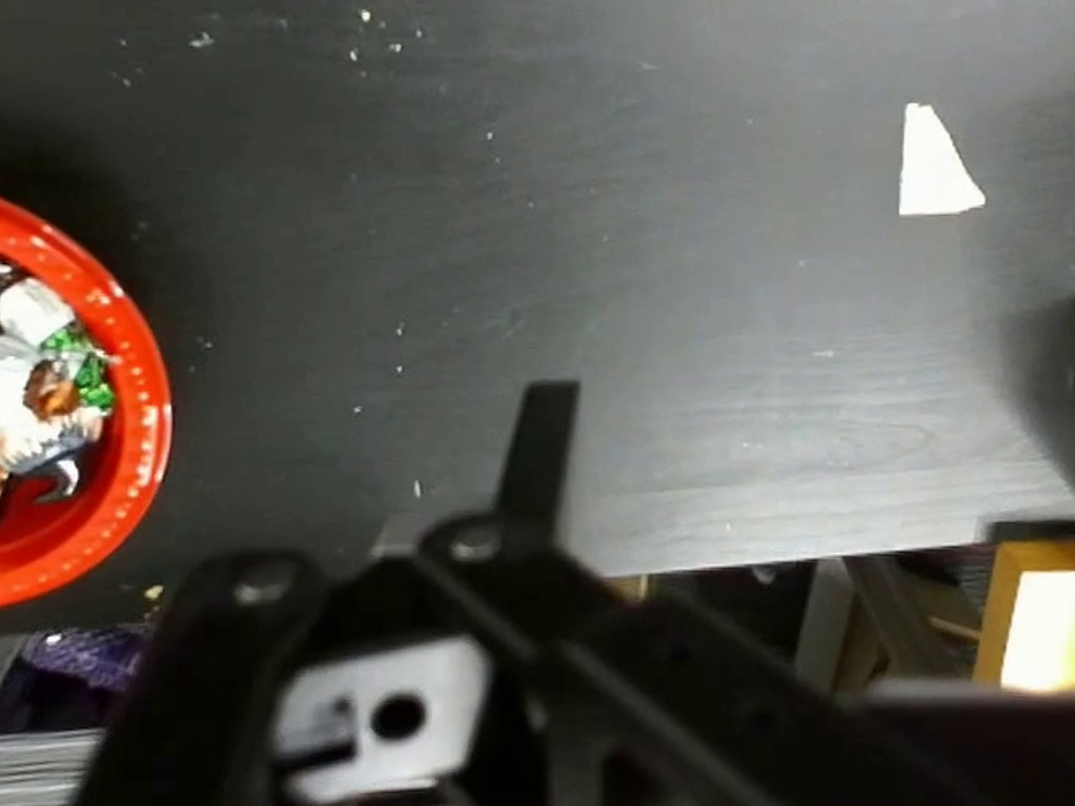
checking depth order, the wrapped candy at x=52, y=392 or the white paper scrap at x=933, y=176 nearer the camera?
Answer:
the wrapped candy
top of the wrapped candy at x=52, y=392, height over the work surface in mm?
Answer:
around 66 millimeters
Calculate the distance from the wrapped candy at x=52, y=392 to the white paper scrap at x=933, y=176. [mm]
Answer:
around 364 millimeters
